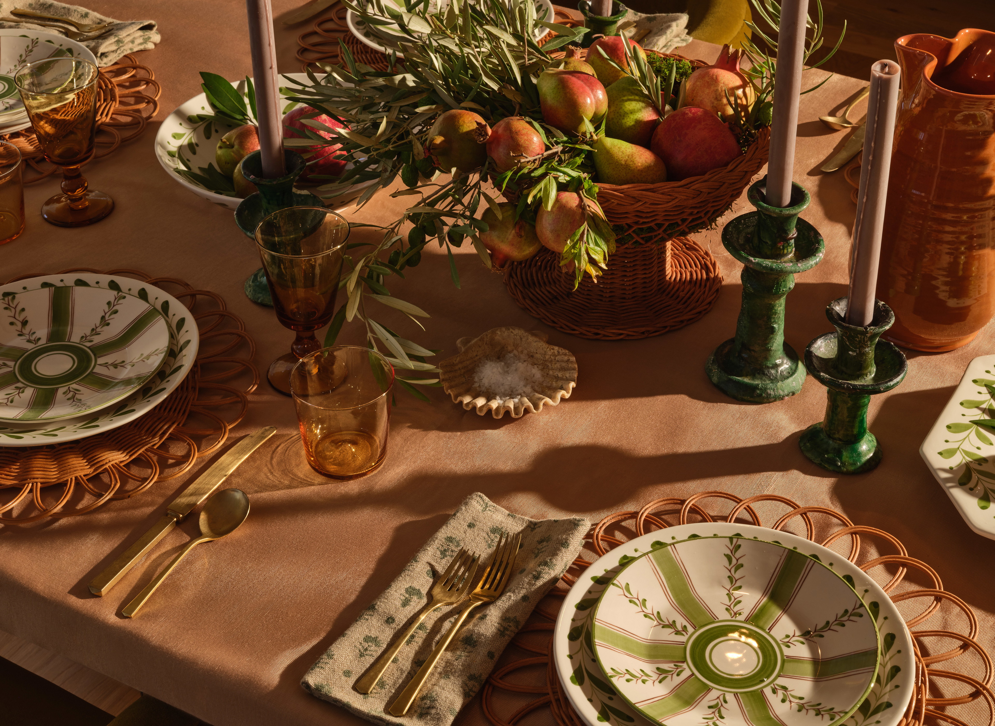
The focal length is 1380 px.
Query: Width of the brass knife at (179, 509) please. Tell me briefly.
Result: Probably around 0.02m.
Query: Width of the pink taper candle at (873, 190) please. Tell me briefly.
Result: Probably around 0.02m.
Query: Estimate how far from the lens the pink taper candle at (873, 190) is. Tell me briefly.
Result: About 1.12m from the camera.
Query: Which lies at a shorter distance from the camera: the ceramic dinner plate at (205, 145) or the brass knife at (179, 509)? Answer in a sentence.
Result: The closer one is the brass knife.
Query: longest dimension the pink taper candle at (873, 190)
Answer in a sentence.
Result: It's 0.21m long.
Query: So how long's the green glazed candlestick at (764, 298)? Tell me briefly.
Result: Looks like 0.21m.
Query: I need the actual distance from the ceramic dinner plate at (205, 145) to the pink taper candle at (873, 190), not the on-screen one. Tell me briefly.
Result: About 0.84m.
